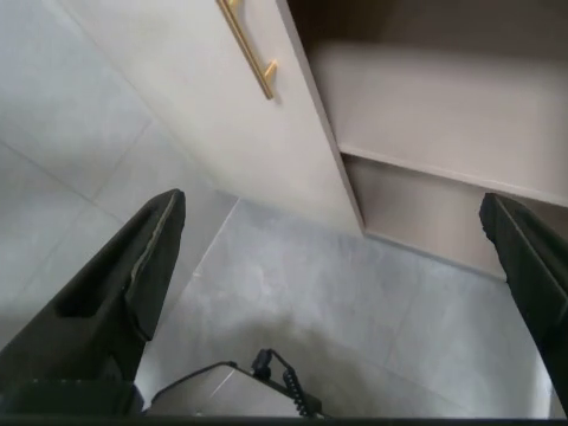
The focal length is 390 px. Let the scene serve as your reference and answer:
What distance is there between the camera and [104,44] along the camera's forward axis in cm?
59.8

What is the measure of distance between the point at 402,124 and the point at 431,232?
28.5cm

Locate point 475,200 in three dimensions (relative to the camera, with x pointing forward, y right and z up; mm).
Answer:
(771, 390, 25)

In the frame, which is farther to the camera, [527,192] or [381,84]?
[381,84]

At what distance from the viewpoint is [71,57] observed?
25.79 inches

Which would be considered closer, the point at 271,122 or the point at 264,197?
the point at 271,122

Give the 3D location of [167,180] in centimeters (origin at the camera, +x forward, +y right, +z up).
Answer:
(91.2, -26.6, 7.5)

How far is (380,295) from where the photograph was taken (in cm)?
88.4

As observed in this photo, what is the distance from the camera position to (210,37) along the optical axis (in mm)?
458

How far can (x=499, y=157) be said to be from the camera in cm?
51.4

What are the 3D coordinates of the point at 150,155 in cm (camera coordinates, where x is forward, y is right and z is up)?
(85.3, -28.4, 12.3)

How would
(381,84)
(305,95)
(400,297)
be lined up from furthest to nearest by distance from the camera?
(400,297)
(381,84)
(305,95)

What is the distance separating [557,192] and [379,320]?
1.620ft

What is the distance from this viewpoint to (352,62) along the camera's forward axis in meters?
0.682

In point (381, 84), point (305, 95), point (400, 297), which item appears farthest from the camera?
point (400, 297)

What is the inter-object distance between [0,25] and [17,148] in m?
0.178

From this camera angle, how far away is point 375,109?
618 mm

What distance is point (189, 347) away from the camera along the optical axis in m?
0.993

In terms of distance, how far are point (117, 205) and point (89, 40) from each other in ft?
1.044

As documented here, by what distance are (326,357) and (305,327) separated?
85 mm

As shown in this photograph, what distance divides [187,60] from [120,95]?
0.936 ft

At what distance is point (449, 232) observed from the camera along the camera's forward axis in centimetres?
76.6

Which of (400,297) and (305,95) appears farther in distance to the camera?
(400,297)
